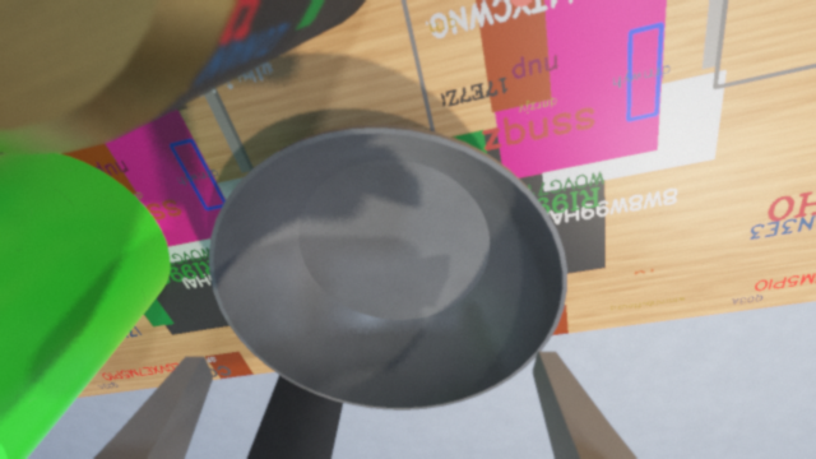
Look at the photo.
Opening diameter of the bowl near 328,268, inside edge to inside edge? 0.13 m.
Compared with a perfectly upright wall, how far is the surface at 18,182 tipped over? 2°.
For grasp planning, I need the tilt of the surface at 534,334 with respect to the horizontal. 77°.
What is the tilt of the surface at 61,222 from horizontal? 88°.
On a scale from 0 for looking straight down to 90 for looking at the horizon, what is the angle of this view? 32°.
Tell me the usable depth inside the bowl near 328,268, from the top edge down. 0.04 m.
